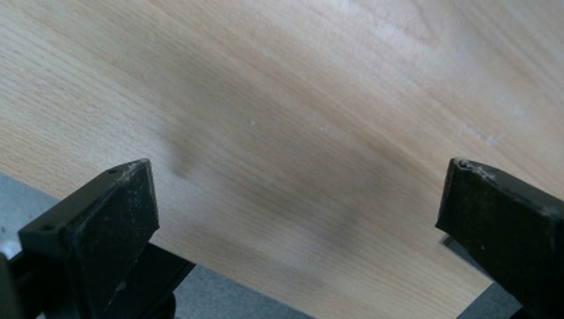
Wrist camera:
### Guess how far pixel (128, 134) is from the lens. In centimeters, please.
10.3 cm

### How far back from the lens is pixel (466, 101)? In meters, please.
0.106 m

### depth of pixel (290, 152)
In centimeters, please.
10.8 cm

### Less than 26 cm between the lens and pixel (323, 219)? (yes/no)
Yes

